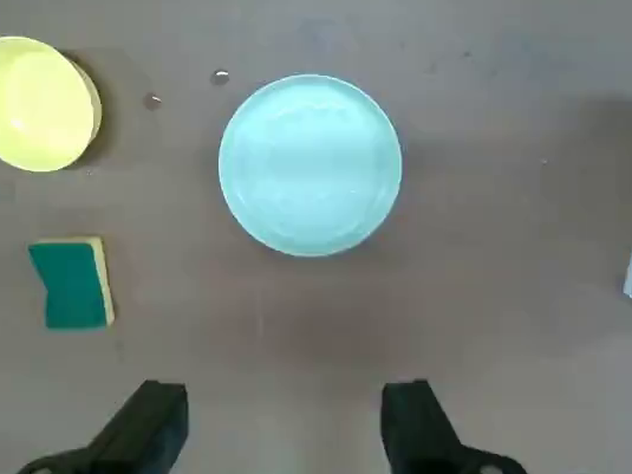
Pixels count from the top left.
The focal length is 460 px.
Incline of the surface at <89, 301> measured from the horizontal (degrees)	3
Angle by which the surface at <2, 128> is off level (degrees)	69
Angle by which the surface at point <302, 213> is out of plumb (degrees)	87
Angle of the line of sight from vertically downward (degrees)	19
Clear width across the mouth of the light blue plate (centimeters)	17.3
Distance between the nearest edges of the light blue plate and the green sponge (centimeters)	14.6
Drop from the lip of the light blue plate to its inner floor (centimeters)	1.4
